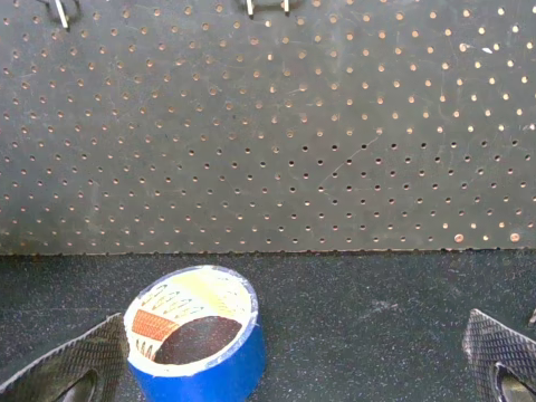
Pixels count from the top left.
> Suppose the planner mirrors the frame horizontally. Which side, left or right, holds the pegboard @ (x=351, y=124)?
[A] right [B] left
[B]
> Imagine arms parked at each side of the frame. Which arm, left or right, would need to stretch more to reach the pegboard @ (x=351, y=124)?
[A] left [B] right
[A]
